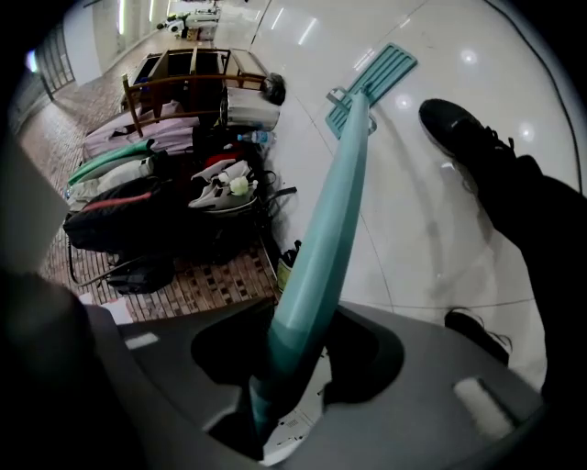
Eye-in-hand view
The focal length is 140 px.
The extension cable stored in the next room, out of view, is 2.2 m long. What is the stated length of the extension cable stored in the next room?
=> The extension cable is stated to be 2.2 m long.
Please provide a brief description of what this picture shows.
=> A gripper holds a teal slotted spatula above a glossy pale tiled floor, with a pile of belongings to the left and a person in dark trousers to the right.
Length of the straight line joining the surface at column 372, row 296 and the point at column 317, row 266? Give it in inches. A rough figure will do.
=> 21 inches.
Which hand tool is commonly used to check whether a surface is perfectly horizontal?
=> A spirit level
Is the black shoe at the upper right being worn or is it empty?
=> Worn
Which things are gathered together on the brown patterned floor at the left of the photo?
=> Bags, fabric items and wooden-framed furniture
